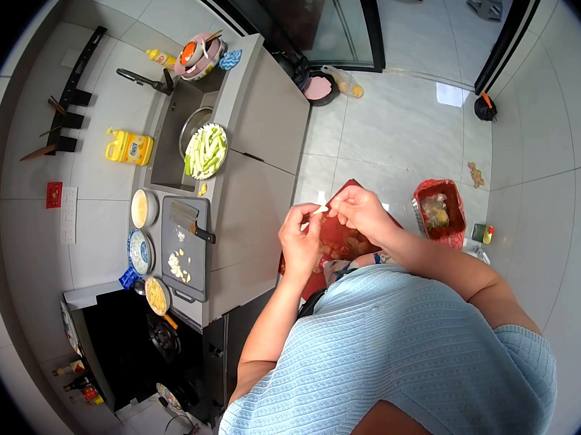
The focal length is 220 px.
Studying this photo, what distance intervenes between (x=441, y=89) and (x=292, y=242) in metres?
1.54

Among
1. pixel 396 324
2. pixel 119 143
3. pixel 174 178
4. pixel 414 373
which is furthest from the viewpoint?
pixel 174 178

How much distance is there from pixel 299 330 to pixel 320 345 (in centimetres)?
5.3

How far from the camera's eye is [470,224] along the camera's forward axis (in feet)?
3.30

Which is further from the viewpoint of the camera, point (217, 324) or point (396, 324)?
point (217, 324)

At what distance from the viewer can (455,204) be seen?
2.761 feet

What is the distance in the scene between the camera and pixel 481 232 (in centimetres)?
87.7

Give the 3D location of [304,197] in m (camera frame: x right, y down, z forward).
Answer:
(0.091, -0.133, 1.472)

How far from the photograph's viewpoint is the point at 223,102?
28.72 inches

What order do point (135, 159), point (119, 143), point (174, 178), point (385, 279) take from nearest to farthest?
point (385, 279) < point (119, 143) < point (135, 159) < point (174, 178)

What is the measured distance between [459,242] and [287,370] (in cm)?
98.7

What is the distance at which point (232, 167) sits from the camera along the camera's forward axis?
0.81m

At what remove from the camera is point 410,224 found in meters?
1.23

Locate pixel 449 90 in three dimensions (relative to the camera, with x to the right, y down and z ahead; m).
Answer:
(1.065, -0.896, 1.043)

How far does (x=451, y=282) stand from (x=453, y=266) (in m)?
0.03

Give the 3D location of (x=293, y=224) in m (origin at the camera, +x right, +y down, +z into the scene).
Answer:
(0.004, 0.011, 0.362)

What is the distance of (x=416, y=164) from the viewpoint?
45.50 inches

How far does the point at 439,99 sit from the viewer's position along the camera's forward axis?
106.4 centimetres

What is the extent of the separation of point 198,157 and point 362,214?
575mm

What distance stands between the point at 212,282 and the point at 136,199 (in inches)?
20.73

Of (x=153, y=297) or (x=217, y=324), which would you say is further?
(x=217, y=324)

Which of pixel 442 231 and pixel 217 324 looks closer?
pixel 442 231

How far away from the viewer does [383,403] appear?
143 mm
